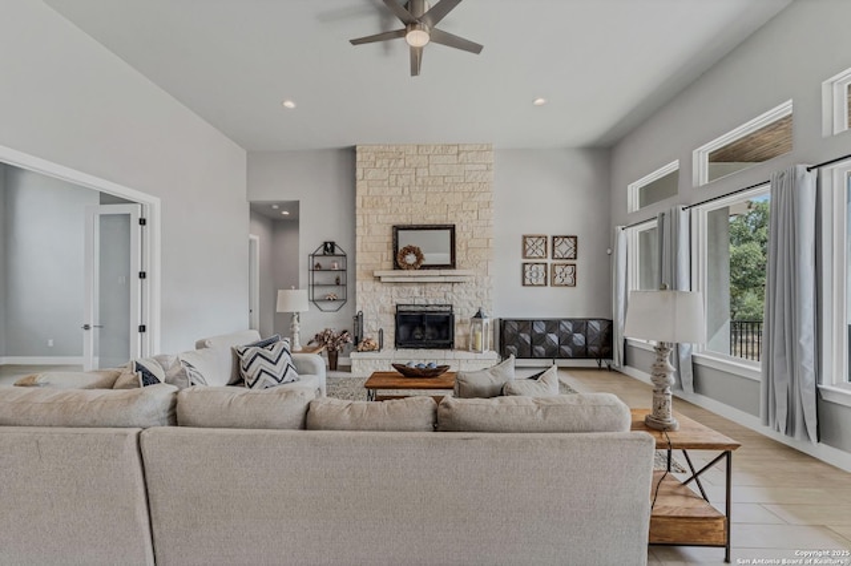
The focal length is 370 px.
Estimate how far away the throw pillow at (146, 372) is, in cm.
201.0
